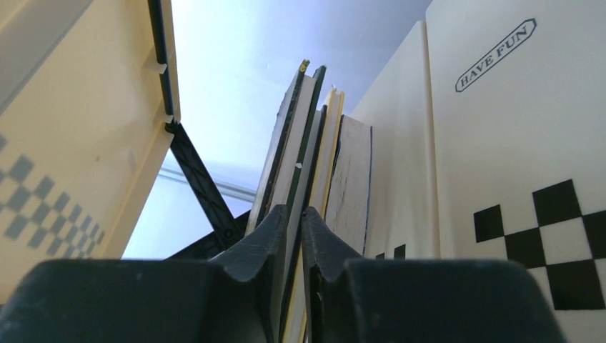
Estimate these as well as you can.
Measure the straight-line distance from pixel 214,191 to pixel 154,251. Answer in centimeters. 46.9
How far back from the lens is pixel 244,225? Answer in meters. 0.361
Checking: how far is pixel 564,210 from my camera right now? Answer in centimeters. 8.8
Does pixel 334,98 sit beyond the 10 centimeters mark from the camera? yes
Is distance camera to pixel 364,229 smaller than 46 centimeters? yes
